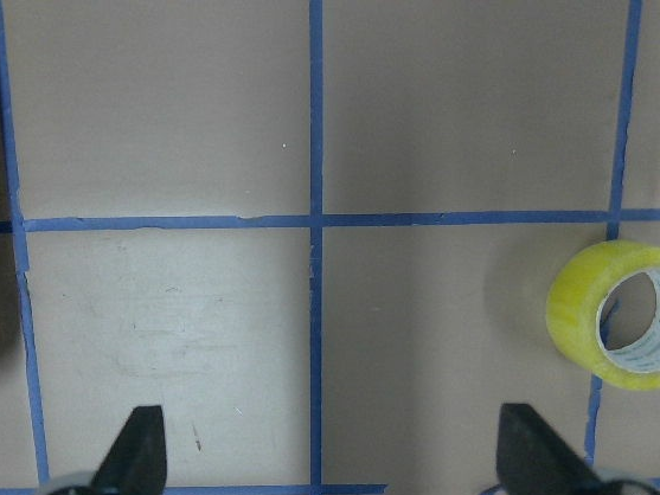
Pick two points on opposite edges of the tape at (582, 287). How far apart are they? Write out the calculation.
Actual size ≈ 10.7 cm
Edges: (603, 243), (603, 379)
Size in the image = 379 - 243 = 136 px
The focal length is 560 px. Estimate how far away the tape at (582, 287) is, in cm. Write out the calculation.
Distance from the camera = focal length × actual size / size in the image = 560 × 10.7 / 136 = 44.1 cm
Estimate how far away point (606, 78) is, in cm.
42.5
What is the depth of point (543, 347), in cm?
46.9
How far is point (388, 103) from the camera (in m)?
0.428
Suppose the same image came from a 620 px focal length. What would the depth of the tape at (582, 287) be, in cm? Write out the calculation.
Distance from the camera = focal length × actual size / size in the image = 620 × 10.7 / 136 = 48.8 cm
